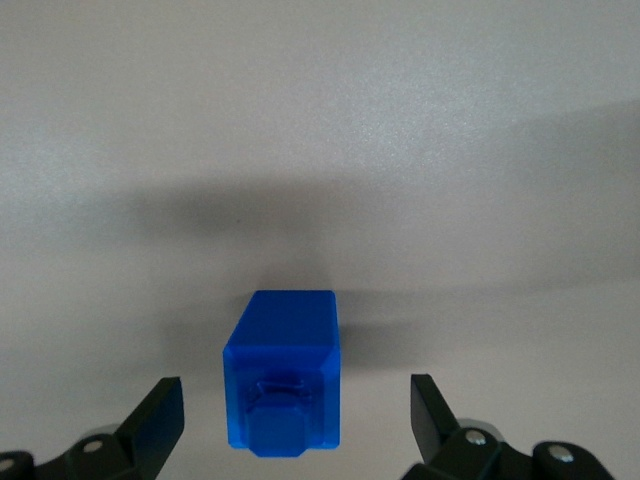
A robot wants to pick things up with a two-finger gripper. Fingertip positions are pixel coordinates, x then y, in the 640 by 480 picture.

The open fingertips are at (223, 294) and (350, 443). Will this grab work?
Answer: Yes

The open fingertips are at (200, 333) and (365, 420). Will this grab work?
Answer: Yes

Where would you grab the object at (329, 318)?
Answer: [[210, 375], [364, 375]]

